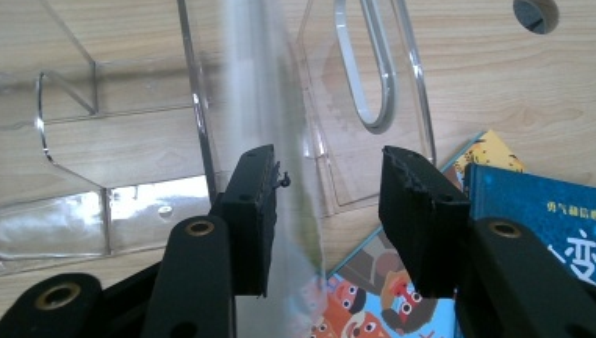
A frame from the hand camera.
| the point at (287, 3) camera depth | 29.0 centimetres |
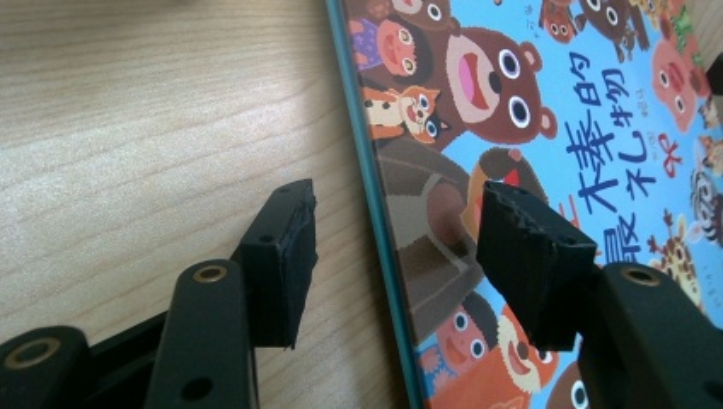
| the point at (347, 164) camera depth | 12.0 centimetres |
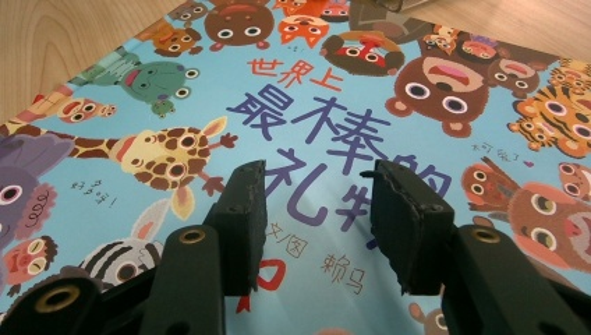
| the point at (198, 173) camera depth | 12.1 centimetres |
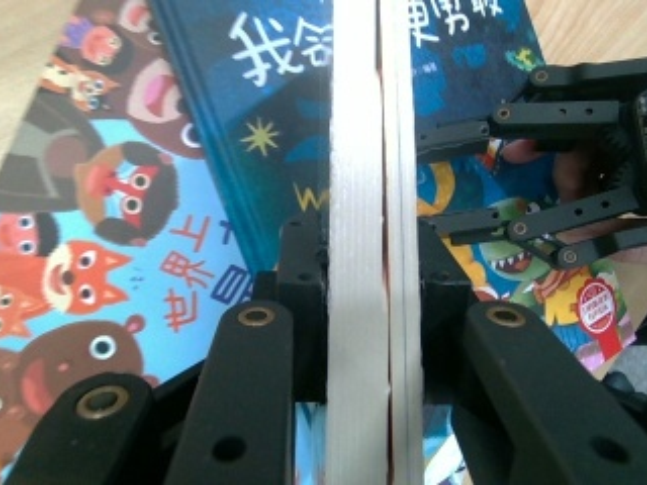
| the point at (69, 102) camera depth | 17.7 centimetres |
